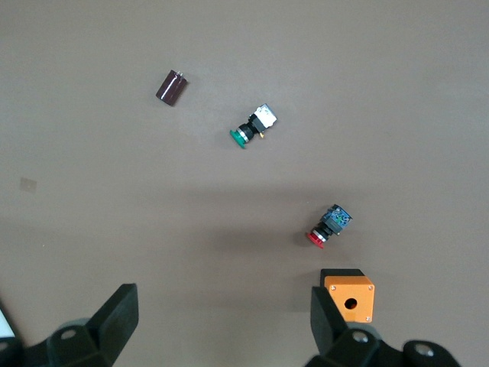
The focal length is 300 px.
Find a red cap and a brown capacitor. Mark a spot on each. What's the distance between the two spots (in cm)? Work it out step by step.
Red cap: at (311, 236), depth ≈ 53.0 cm
Brown capacitor: at (173, 84), depth ≈ 48.4 cm
Offset across the image ≈ 34.9 cm
Depth offset = 53.0 - 48.4 = 4.6 cm
Distance = √(offset across the image² + depth offset²) = √(34.9² + 4.6²) = 35.2 cm
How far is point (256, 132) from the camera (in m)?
0.500
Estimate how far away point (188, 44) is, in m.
0.497
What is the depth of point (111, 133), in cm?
52.0
